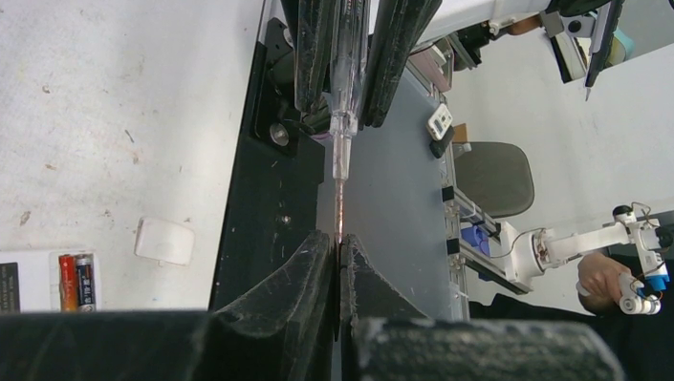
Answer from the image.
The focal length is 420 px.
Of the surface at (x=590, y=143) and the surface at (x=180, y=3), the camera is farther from the surface at (x=590, y=143).
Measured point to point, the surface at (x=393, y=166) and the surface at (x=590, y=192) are 79.6 inches apart.
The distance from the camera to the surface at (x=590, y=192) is 89.3 inches.
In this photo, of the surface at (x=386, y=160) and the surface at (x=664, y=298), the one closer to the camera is the surface at (x=386, y=160).
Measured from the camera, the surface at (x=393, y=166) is 29.3 inches away.
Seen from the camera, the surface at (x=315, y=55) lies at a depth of 5.3 inches.
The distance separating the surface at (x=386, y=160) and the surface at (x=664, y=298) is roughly 27.5 inches.
